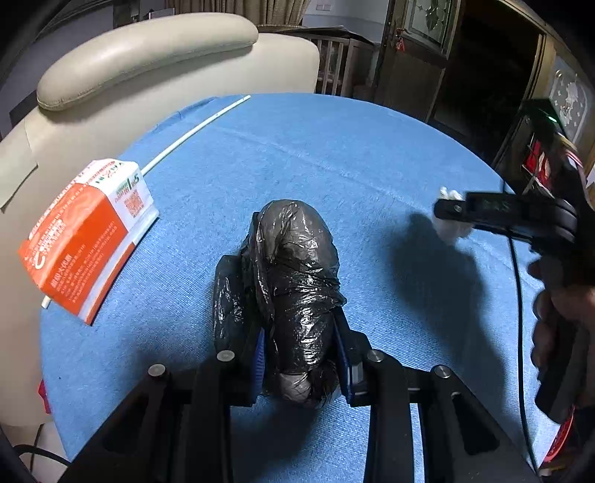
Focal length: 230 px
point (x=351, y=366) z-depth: 3 inches
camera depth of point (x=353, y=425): 5 inches
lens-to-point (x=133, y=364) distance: 5 inches
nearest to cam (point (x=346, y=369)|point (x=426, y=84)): point (x=346, y=369)
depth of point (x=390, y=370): 3 inches
